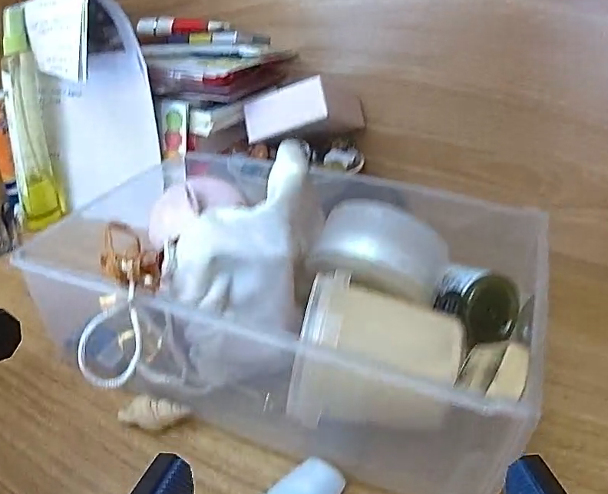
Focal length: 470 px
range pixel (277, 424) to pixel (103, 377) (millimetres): 115
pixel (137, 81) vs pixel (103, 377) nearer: pixel (103, 377)
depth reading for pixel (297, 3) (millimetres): 386
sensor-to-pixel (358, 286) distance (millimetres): 203
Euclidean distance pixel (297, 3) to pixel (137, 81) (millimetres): 156
